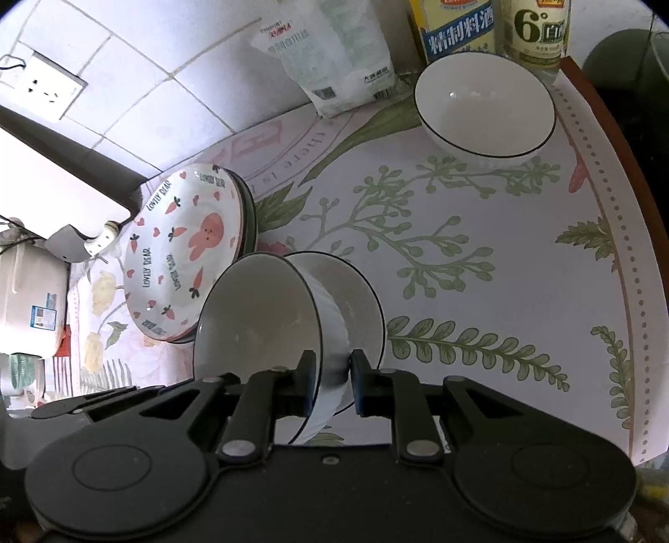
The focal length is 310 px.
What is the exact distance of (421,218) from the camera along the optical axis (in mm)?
255

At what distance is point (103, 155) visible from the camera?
35.1 centimetres

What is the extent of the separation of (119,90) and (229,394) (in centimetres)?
38.8

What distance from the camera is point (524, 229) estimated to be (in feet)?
0.716

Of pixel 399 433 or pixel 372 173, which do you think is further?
pixel 372 173

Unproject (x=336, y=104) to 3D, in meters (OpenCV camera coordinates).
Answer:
(0.008, -0.195, 0.286)

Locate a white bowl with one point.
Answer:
[259,317]

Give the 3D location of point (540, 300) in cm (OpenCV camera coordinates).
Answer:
(16.6, 0.9, 20.4)

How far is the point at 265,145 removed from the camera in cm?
34.5

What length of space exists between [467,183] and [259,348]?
0.217m

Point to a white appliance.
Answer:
(29, 292)

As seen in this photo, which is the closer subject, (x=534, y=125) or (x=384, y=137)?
(x=534, y=125)

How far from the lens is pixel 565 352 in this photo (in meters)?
0.187

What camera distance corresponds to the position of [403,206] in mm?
263

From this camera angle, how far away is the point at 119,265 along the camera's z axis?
1.404 feet

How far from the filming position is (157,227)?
13.91 inches

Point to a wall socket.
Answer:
[45, 85]

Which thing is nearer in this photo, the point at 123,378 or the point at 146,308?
the point at 146,308

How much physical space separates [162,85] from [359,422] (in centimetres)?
41.5

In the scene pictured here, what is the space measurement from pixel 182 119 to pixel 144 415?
1.310 feet
